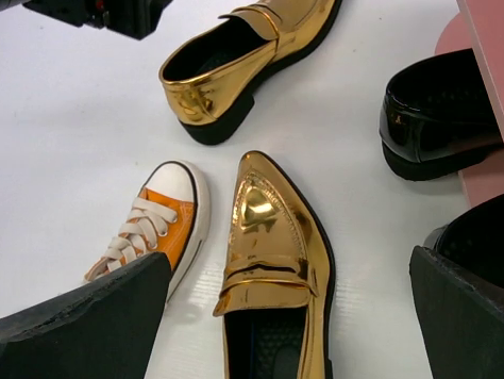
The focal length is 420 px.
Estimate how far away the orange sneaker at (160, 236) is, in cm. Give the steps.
Actual size ≈ 8.1 cm
Opposite edges: (128, 216), (193, 258)
Size in the image = √((193 - 128)² + (258 - 216)²) = 77 px
Distance = focal length × actual size / size in the image = 420 × 8.1 / 77 = 44.2 cm
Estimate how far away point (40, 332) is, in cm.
7.8
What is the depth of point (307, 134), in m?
0.48
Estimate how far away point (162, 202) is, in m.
0.44
